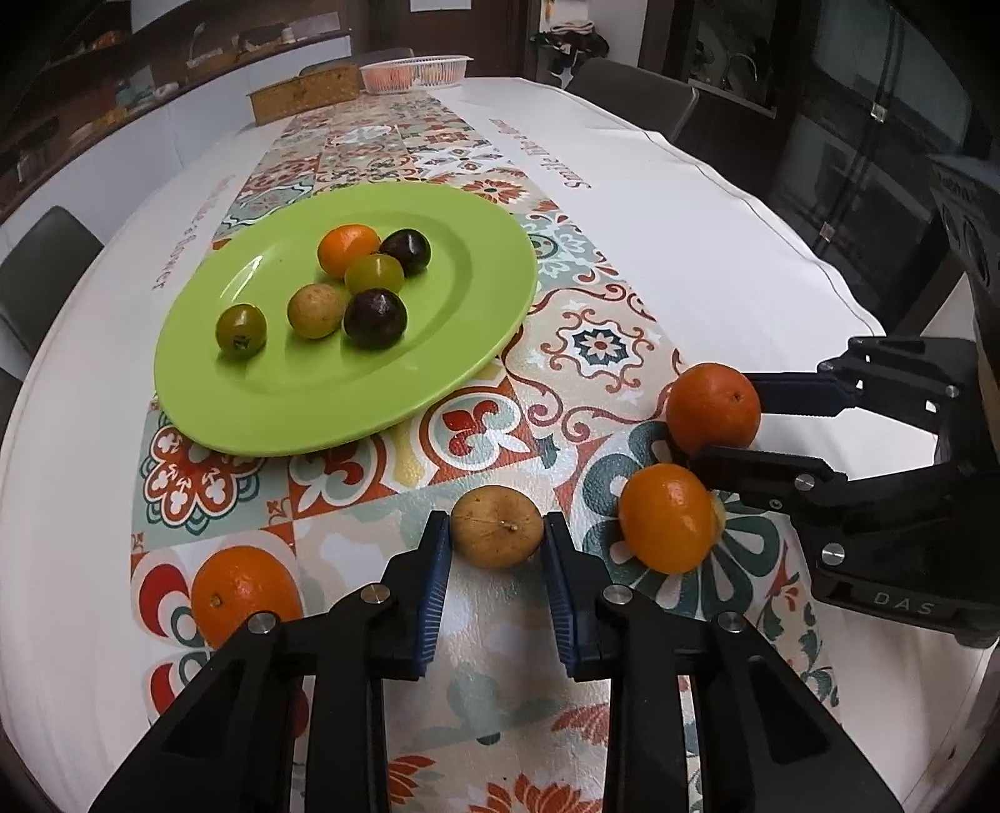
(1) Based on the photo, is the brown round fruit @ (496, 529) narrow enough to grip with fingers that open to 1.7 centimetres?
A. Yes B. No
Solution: B.
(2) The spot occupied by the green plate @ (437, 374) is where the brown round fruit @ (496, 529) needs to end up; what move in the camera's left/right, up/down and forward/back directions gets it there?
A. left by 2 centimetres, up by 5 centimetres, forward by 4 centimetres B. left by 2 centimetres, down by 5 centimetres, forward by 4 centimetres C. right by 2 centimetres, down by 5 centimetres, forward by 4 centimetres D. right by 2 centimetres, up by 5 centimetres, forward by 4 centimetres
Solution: A.
